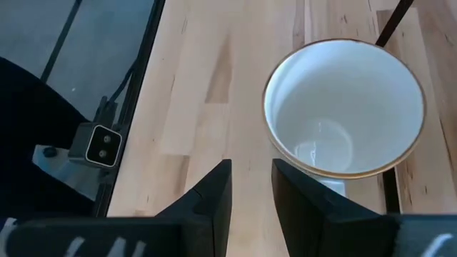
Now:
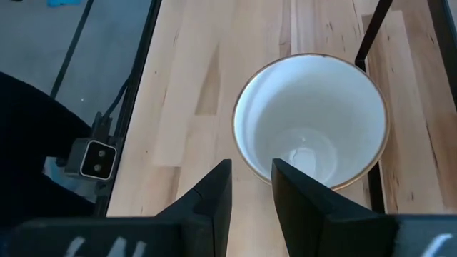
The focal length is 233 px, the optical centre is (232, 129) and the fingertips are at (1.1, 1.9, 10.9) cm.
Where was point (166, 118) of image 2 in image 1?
[175, 106]
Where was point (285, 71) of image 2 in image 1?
[315, 55]
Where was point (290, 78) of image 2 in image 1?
[319, 63]
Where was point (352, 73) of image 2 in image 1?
[387, 59]
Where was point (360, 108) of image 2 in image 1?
[396, 95]
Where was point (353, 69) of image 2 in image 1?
[388, 55]
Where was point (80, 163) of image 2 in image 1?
[85, 148]
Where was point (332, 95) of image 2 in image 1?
[363, 81]
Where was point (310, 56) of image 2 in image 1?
[342, 41]
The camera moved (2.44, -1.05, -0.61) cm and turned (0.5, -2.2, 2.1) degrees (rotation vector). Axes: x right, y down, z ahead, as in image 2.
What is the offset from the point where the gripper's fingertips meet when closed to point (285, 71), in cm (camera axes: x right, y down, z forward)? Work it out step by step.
In image 1: (315, 55)
Lens distortion: small
With the camera's turn undone = (315, 55) rotated by (-0.5, 2.2, -2.1) degrees = (322, 53)
Parallax in x = 322 − 285 = 37 px
Pixels from centre = 322 − 232 = 90 px
Depth = (focal length × move right − pixels from centre × move ahead) / parallax = (233 × 2.44 − 90 × (-0.61)) / 37 = (568.52 − (-54.9)) / 37 = 623.42 / 37 = 16.8 cm
Right of the camera = (x − centre x) × depth / focal length = (285 − 232) × 16.8 / 233 = 3.8 cm
Down from the camera = (y − centre y) × depth / focal length = (71 − 129) × 16.8 / 233 = -4.2 cm
From the fingertips = (right, down, depth) − fingertips = (3.8, -4.2, 16.8) − (1.1, 1.9, 10.9) = (2.7, -6.1, 5.9) cm
Between the fingers? no
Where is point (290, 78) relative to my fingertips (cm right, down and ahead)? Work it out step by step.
In image 1: (319, 63)
Lens distortion: small
With the camera's turn undone = (319, 63) rotated by (-0.5, 2.2, -2.1) degrees = (327, 61)
Parallax in x = 327 − 290 = 37 px
Pixels from centre = 327 − 232 = 95 px
Depth = (focal length × move right − pixels from centre × move ahead) / parallax = (233 × 2.44 − 95 × (-0.61)) / 37 = (568.52 − (-57.95)) / 37 = 626.47 / 37 = 16.9 cm
Right of the camera = (x − centre x) × depth / focal length = (290 − 232) × 16.9 / 233 = 4.2 cm
Down from the camera = (y − centre y) × depth / focal length = (78 − 129) × 16.9 / 233 = -3.7 cm
From the fingertips = (right, down, depth) − fingertips = (4.2, -3.7, 16.9) − (1.1, 1.9, 10.9) = (3.1, -5.6, 6.0) cm
Between the fingers? no
